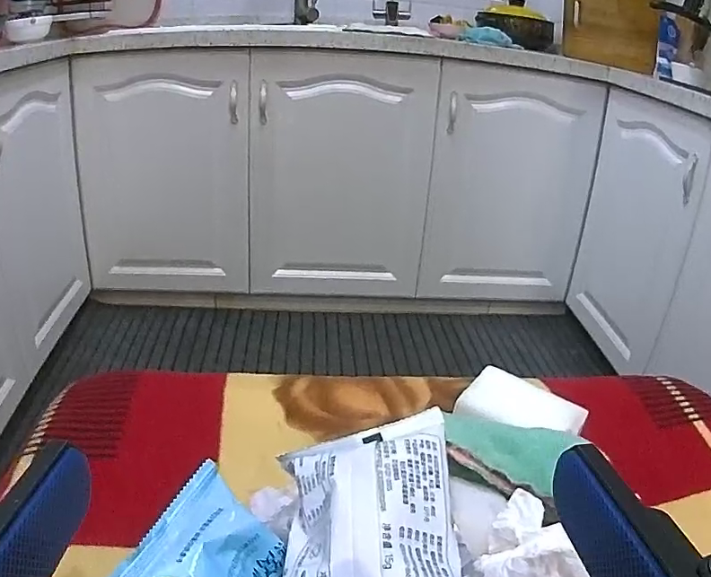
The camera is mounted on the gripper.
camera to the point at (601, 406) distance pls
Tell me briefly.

Maybe 42.5 centimetres.

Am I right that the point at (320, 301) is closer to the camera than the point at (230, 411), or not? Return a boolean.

False

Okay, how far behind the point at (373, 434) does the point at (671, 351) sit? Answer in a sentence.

The point at (671, 351) sits 80.6 centimetres further back.

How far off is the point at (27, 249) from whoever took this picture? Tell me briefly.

Approximately 104.4 centimetres.

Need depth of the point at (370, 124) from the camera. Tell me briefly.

Looks like 132.5 centimetres.

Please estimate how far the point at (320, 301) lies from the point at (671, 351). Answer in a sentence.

I'd say 93.5 centimetres.

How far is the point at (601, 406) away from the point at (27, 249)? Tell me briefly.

Straight line: 111.9 centimetres.

